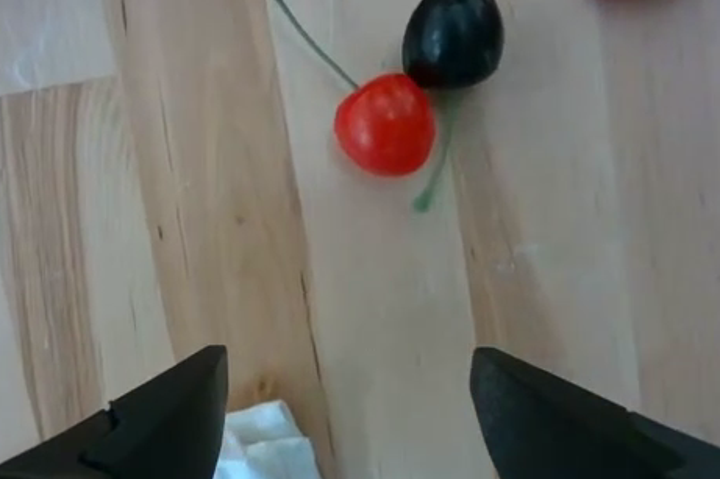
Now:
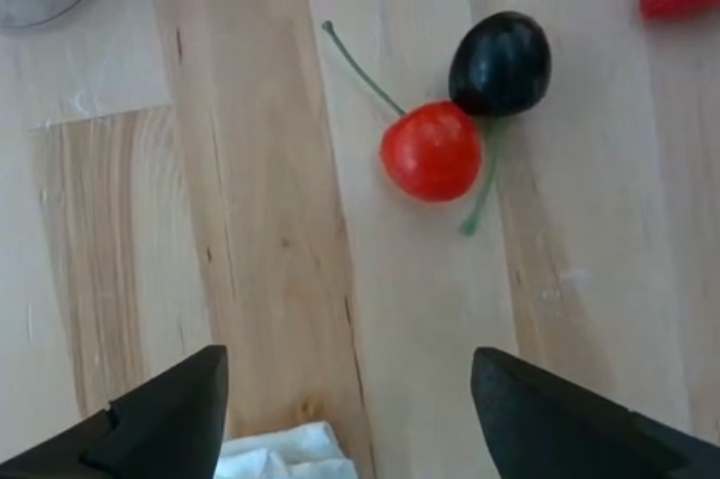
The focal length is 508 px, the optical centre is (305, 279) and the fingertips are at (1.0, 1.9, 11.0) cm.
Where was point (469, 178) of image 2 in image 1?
[423, 152]
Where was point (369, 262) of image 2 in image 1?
[324, 239]
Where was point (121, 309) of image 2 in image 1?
[69, 291]
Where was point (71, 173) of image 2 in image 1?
[12, 149]
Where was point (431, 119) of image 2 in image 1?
[385, 92]
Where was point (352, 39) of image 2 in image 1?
[302, 9]
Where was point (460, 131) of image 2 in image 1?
[413, 104]
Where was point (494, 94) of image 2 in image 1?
[447, 66]
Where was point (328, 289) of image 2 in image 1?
[284, 266]
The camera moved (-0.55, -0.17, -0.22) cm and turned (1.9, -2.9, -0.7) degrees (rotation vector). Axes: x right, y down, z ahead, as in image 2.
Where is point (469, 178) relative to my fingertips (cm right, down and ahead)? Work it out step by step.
Same point in image 1: (423, 152)
Lens distortion: small
Without the rotation = (423, 152) rotated by (-1.9, 2.9, 0.7) degrees = (451, 170)
Shift in x = 451 - 469 = -18 px
Pixels from centre = 451 - 305 = 146 px
Depth = (focal length * move right - pixels from centre * move ahead) / shift = (508 * (-0.55) - 146 * (-0.22)) / (-18) = (-279.4 - (-32.12)) / (-18) = -247.28 / (-18) = 13.7 cm
Right of the camera = (x - centre x) * depth / focal length = (469 - 305) * 13.7 / 508 = 4.4 cm
Down from the camera = (y - centre y) * depth / focal length = (178 - 279) * 13.7 / 508 = -2.7 cm
From the fingertips = (right, down, depth) - fingertips = (4.4, -2.7, 13.7) - (1.0, 1.9, 11.0) = (3.4, -4.6, 2.7) cm
Would closing now pinch that exact spot? no
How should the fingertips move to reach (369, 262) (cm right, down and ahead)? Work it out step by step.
Same point in image 1: (324, 239)
Lens distortion: small
Without the rotation = (324, 239) rotated by (-1.9, 2.9, 0.7) degrees = (350, 256)
Shift in x = 350 - 369 = -19 px
Pixels from centre = 350 - 305 = 45 px
Depth = (focal length * move right - pixels from centre * move ahead) / shift = (508 * (-0.55) - 45 * (-0.22)) / (-19) = (-279.4 - (-9.9)) / (-19) = -269.5 / (-19) = 14.2 cm
Right of the camera = (x - centre x) * depth / focal length = (369 - 305) * 14.2 / 508 = 1.8 cm
Down from the camera = (y - centre y) * depth / focal length = (262 - 279) * 14.2 / 508 = -0.5 cm
From the fingertips = (right, down, depth) - fingertips = (1.8, -0.5, 14.2) - (1.0, 1.9, 11.0) = (0.8, -2.4, 3.2) cm
Would closing now pinch that exact spot? no
